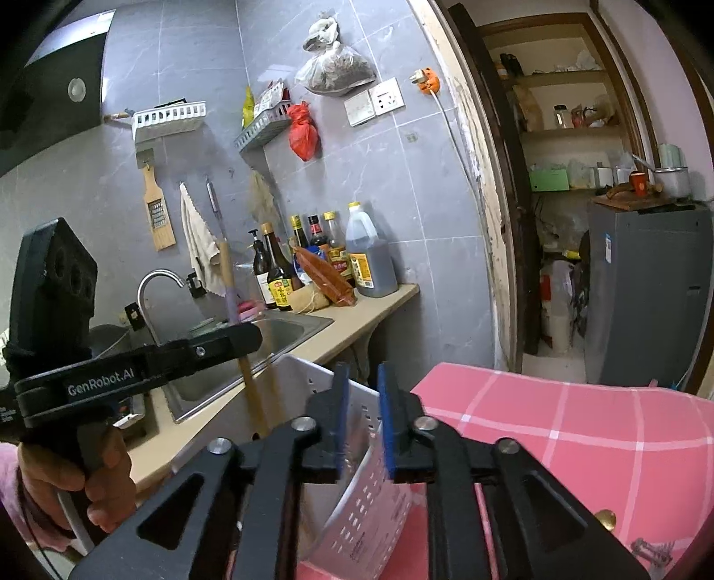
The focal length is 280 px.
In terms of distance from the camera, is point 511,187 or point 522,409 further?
point 511,187

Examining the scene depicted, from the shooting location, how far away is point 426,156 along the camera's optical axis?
0.559 meters

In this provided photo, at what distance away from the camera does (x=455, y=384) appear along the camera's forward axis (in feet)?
1.103

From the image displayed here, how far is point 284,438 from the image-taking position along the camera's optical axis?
7.1cm

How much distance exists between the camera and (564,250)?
1.372 metres

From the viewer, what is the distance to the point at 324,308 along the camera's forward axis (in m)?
0.740

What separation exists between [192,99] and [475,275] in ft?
3.659

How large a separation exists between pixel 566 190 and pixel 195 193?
71.04 inches

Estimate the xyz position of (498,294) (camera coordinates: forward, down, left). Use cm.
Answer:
(59.7, -1.4, -33.6)

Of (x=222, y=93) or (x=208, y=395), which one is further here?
(x=222, y=93)

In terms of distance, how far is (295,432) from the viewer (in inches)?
2.92

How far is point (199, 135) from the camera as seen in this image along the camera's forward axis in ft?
2.353

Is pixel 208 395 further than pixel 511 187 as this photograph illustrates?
No

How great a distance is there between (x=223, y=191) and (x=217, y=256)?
0.265m

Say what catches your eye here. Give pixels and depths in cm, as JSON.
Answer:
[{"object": "pink checked tablecloth", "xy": [557, 428], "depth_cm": 19.6}, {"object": "chopsticks", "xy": [250, 388], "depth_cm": 15.1}, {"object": "basket", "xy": [357, 499], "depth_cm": 11.2}]

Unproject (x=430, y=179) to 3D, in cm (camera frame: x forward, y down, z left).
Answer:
(57.9, -28.2, -16.8)

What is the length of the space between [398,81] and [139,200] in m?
0.814

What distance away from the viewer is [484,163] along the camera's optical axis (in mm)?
493
